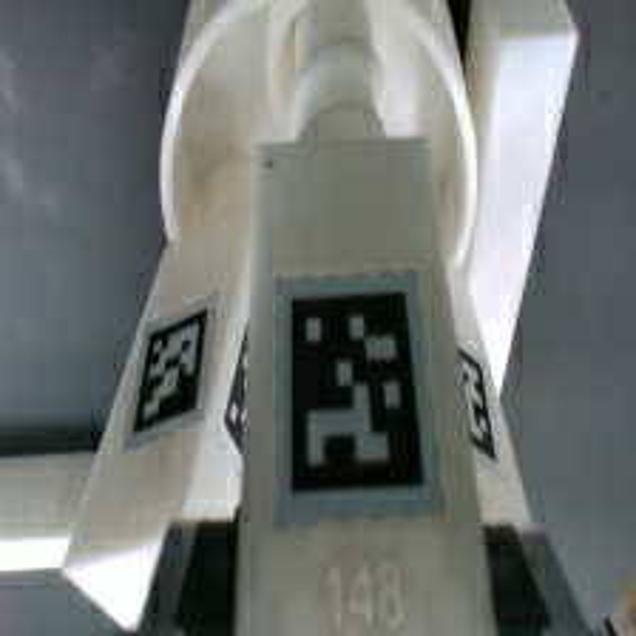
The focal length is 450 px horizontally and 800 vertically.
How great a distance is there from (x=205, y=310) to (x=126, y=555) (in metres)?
0.04

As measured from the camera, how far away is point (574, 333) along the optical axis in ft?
0.74

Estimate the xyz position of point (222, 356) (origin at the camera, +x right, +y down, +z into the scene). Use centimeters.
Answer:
(-2.9, 0.7, 12.9)

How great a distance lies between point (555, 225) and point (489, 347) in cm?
4.7

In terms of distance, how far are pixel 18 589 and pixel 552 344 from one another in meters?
0.38

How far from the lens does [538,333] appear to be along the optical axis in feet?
0.73

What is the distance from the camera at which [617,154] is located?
17.8 centimetres

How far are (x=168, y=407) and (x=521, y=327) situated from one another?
0.17 metres

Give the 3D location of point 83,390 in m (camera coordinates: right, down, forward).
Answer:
(-0.126, 0.023, 0.237)

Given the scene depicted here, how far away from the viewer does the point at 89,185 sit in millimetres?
180

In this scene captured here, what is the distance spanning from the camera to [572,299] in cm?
21.3

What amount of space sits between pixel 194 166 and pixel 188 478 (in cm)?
6.4

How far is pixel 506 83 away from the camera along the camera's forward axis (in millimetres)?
127

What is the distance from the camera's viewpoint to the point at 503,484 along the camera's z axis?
0.13 m

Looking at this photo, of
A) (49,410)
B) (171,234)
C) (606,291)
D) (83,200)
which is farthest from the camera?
(49,410)

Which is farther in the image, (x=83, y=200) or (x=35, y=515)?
(x=35, y=515)

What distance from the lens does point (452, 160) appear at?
12.7cm

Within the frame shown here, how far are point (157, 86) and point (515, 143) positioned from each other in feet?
0.40

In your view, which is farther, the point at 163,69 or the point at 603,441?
the point at 603,441

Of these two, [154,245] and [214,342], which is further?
[154,245]

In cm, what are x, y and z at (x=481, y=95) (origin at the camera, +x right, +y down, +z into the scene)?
(4.9, -3.8, 13.8)

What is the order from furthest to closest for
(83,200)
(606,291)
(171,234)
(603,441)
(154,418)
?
(603,441) → (606,291) → (83,200) → (171,234) → (154,418)

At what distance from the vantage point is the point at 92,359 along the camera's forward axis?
226mm
